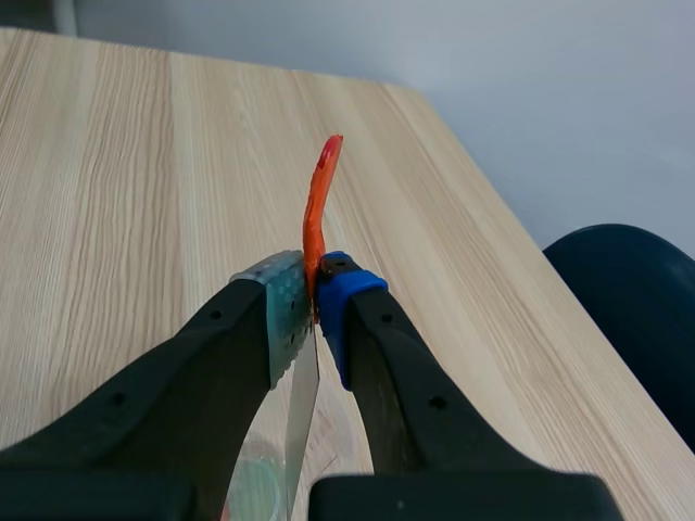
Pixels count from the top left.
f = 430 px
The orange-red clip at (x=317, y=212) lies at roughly 12.0 cm from the camera.
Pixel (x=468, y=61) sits 64.9 cm from the camera.
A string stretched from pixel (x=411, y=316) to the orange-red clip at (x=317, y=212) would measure 27.1 cm.
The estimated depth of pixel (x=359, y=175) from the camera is 50.1 cm.
